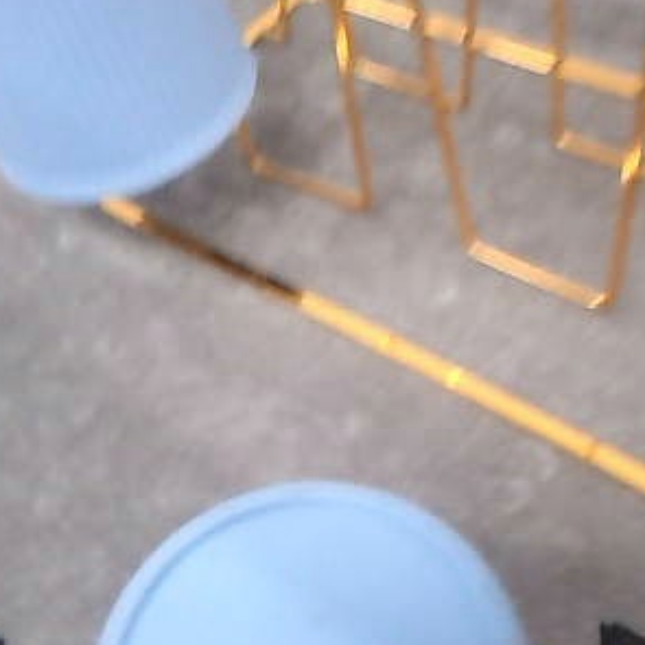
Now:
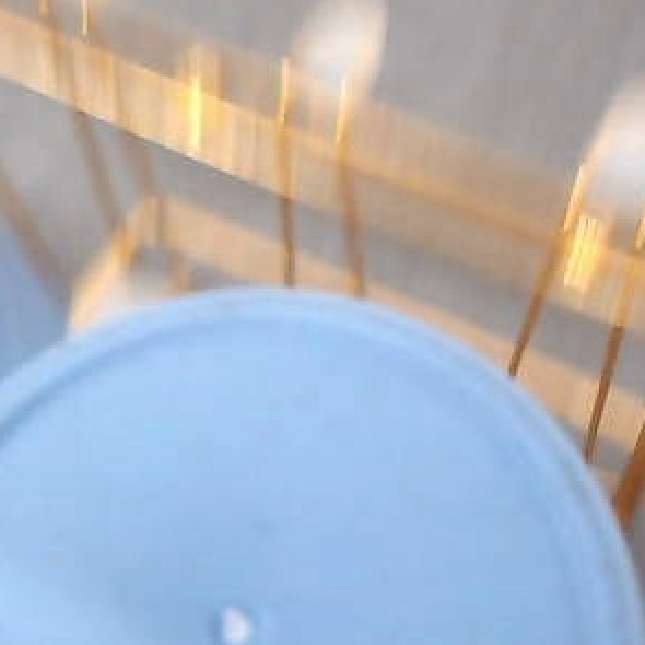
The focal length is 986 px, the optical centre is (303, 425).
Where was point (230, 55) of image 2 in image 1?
out of view
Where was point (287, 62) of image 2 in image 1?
out of view
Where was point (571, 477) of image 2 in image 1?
moved
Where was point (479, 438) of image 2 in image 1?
moved
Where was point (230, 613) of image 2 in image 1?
moved
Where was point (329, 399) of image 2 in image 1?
moved
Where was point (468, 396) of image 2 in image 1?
moved
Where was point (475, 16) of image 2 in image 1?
out of view
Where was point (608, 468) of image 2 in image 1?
out of view
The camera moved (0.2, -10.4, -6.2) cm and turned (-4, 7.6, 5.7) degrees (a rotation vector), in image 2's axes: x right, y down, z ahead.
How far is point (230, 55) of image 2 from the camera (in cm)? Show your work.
Same point in image 1: out of view, so can't triangulate
Depth by eye ≈ 45.7 cm
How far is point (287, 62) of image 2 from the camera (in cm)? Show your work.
Same point in image 1: out of view, so can't triangulate
Depth by eye ≈ 45.2 cm
